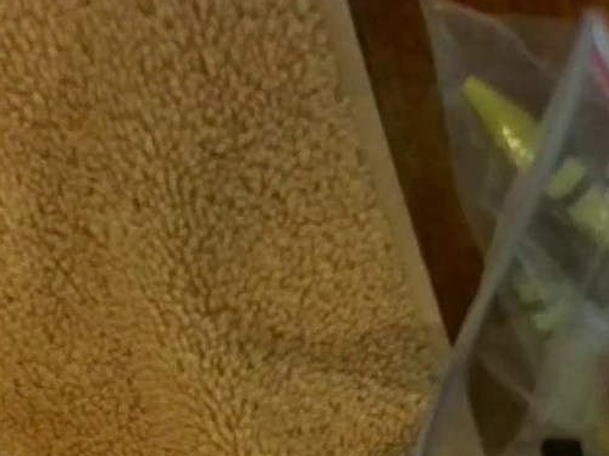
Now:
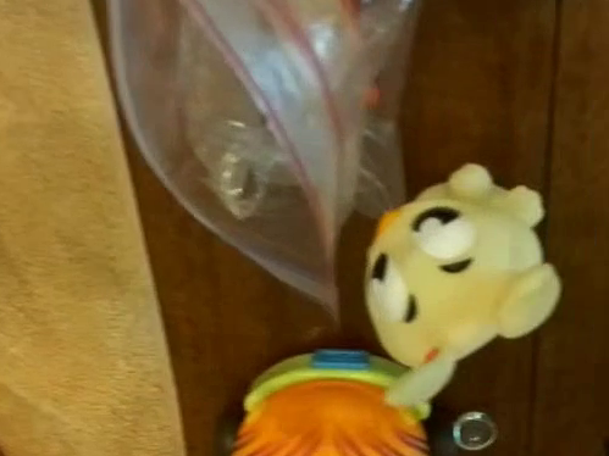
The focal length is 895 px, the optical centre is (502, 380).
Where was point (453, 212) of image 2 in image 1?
out of view
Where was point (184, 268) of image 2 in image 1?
out of view
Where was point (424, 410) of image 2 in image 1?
out of view
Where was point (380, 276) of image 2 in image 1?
out of view
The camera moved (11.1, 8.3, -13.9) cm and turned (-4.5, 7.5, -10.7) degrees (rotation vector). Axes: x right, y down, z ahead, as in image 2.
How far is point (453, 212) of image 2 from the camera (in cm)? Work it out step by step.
In image 1: out of view, so can't triangulate
Depth by eye ≈ 27.8 cm
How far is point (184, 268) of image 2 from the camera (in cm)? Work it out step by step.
In image 1: out of view, so can't triangulate
Depth by eye ≈ 35.9 cm
